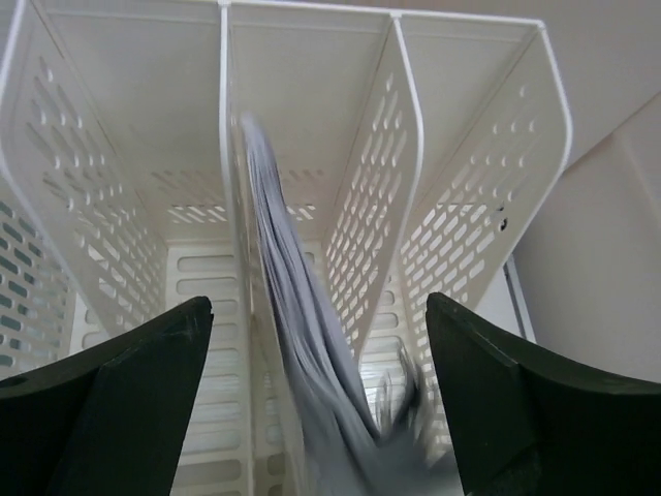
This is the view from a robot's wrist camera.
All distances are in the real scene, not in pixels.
As the crow flies, the point at <555, 358> to the point at <249, 413> is 31.7 centimetres.
The image puts the point at <249, 413> at a depth of 35.4 centimetres.
From where the picture was taken, the point at <421, 142> is about 17.0 centimetres away.
The estimated depth of the point at <172, 403> from the camera is 11.4 centimetres.
The point at <421, 142> and the point at <523, 336> are 35.8 centimetres apart.
The point at <555, 358> is at a depth of 8.6 centimetres.
From the viewpoint of this photo, the point at <567, 70> is 30.3 centimetres away.
